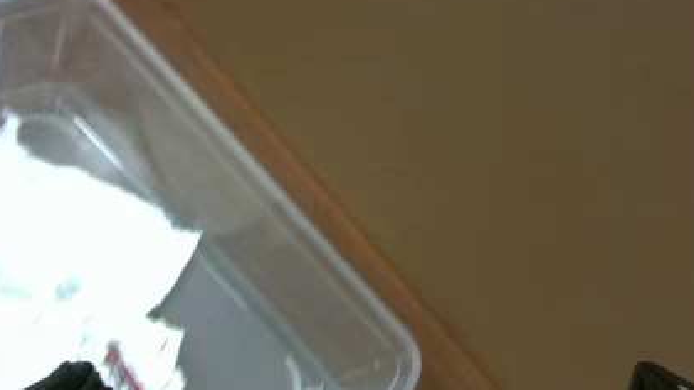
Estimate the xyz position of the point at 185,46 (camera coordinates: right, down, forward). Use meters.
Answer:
(-0.143, -0.132, 0.491)

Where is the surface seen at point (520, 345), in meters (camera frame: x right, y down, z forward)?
(0.153, 0.132, 0.472)

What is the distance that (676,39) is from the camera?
30.2 centimetres

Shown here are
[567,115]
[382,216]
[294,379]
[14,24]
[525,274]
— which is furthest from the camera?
[382,216]

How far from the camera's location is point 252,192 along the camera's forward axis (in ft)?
1.14

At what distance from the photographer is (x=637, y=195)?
0.36 m

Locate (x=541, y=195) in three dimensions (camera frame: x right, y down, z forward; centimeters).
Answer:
(14.3, 0.1, 39.3)

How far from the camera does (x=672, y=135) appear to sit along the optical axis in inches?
12.87

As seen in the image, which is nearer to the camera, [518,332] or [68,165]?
[68,165]

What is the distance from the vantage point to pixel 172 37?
1.601 ft

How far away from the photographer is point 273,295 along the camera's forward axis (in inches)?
15.69

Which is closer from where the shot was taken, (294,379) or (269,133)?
(294,379)

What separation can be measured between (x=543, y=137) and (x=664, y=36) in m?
0.10

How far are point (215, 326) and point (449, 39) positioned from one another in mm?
258

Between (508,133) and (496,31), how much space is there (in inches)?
2.85

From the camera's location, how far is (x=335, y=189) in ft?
1.62

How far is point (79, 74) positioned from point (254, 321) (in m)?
0.21

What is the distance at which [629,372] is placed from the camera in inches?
16.86

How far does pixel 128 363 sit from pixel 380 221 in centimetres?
23.7

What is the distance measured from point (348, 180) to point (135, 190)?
177 millimetres

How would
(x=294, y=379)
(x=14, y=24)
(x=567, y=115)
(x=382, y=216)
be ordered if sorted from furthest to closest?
1. (x=382, y=216)
2. (x=294, y=379)
3. (x=567, y=115)
4. (x=14, y=24)

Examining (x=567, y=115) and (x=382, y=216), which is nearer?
(x=567, y=115)

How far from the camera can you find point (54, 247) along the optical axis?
34.3cm
